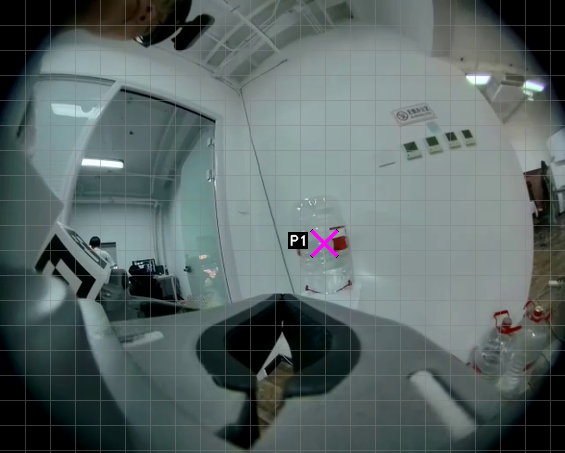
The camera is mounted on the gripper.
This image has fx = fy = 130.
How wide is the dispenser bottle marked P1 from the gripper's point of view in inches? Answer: Approx. 9.5 in.
